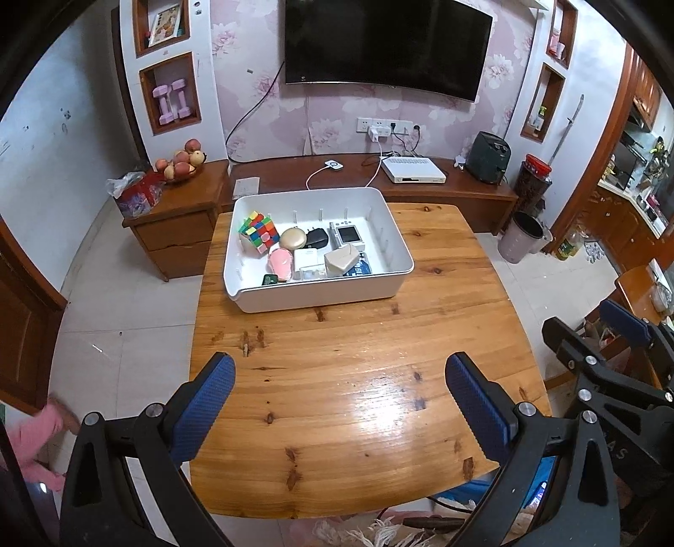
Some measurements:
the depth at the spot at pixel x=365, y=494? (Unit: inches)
roughly 10.9 inches
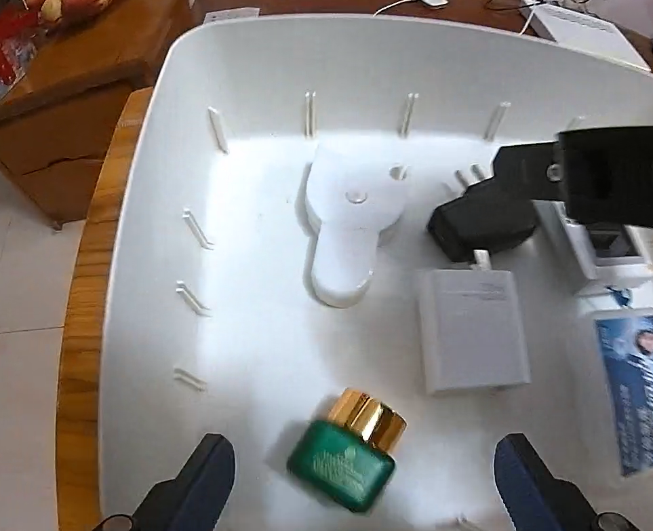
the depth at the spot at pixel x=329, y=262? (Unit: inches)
roughly 7.8 inches
